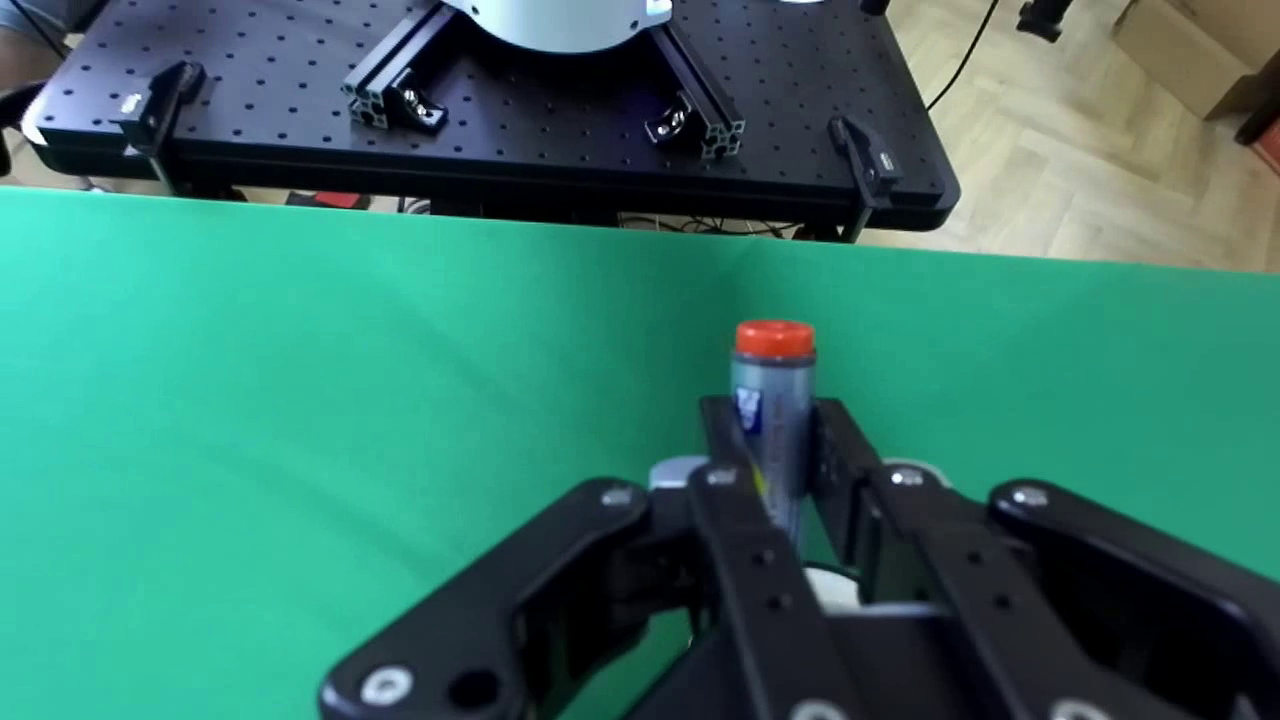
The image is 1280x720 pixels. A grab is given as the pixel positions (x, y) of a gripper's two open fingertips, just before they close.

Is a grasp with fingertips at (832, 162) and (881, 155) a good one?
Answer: Yes

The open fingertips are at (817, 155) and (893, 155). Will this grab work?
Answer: Yes

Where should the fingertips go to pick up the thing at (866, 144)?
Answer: [[833, 175], [905, 181]]

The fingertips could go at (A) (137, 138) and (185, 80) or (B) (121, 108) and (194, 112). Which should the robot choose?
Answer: B

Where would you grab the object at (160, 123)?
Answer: [[111, 100], [212, 115]]

